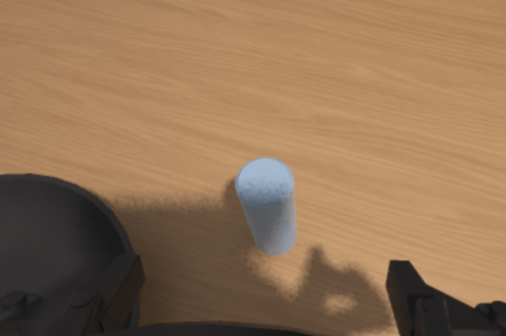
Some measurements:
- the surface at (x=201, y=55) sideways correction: left: 5.4 centimetres
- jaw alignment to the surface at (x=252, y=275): left: 1.2 centimetres, then down: 5.3 centimetres
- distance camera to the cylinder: 13.1 centimetres
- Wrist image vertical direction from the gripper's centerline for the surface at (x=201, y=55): up
